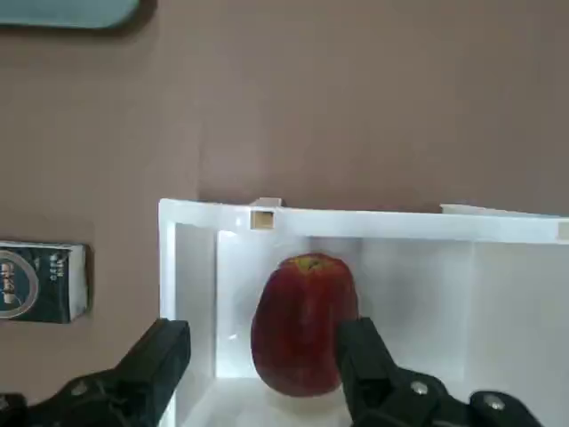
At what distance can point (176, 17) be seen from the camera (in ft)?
0.801

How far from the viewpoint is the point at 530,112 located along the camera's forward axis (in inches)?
9.92

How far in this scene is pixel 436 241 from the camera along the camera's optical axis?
0.261 metres

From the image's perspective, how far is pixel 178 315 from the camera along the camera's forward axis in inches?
8.01

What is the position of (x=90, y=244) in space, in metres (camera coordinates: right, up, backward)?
(-0.149, -0.020, -0.258)

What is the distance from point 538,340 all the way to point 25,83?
0.387m

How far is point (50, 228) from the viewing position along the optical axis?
0.843ft

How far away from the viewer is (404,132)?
0.253 meters

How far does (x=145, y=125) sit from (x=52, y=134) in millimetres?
70

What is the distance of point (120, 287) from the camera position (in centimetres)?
26.1

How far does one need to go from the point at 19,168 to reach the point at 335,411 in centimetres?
28.5

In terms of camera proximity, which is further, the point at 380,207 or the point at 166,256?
the point at 380,207

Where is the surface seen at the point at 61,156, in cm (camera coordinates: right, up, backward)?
(-16.7, 4.5, -25.2)

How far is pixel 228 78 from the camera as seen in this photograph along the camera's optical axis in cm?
24.8

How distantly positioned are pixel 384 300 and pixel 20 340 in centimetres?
28.4

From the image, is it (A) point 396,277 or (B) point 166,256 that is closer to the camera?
(B) point 166,256

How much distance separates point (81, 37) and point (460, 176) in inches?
11.62

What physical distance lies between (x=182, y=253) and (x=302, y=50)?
6.52 inches

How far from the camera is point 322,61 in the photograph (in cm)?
24.8

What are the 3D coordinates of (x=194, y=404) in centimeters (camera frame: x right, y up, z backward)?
(-6.3, -12.7, -23.2)
